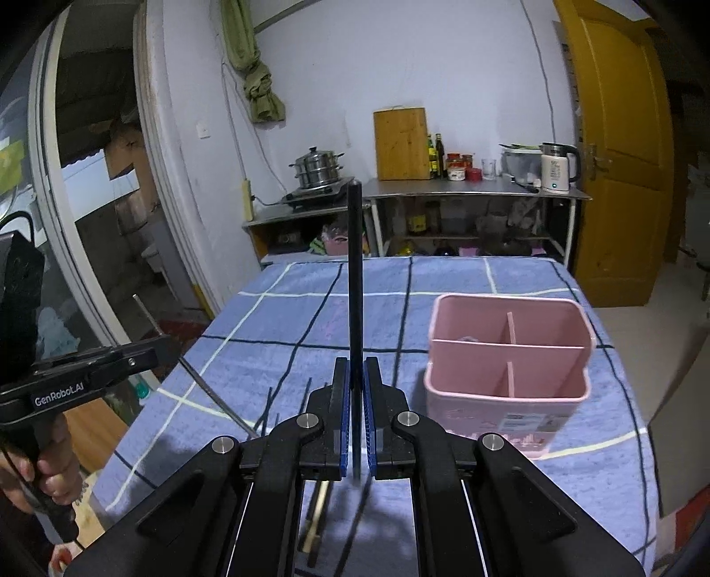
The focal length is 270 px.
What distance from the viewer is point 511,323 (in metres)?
0.222

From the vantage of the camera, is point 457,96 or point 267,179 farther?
point 267,179

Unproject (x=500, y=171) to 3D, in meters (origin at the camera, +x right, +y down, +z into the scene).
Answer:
(0.868, -0.749, 1.308)

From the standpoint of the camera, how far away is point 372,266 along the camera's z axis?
0.619m

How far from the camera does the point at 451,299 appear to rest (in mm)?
251

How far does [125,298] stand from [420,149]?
3650 millimetres

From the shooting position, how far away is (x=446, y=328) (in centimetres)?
26.4

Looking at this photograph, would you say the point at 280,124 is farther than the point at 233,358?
Yes

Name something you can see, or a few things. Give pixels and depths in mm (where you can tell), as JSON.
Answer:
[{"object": "dark chopstick", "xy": [355, 266]}, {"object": "pink divided utensil holder", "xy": [506, 355], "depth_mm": 207}]

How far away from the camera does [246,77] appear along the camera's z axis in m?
1.198

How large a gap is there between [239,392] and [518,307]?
38.2 centimetres

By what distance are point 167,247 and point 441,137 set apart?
1986 millimetres

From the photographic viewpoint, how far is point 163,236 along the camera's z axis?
161.0 centimetres

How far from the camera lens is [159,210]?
1516 mm

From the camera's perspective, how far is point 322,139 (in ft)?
4.943

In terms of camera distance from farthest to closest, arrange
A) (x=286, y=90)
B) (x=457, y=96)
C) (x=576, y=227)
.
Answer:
(x=286, y=90) → (x=457, y=96) → (x=576, y=227)

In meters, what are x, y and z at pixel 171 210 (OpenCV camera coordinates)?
(-0.920, -0.447, 1.110)

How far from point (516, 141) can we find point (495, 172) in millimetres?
272
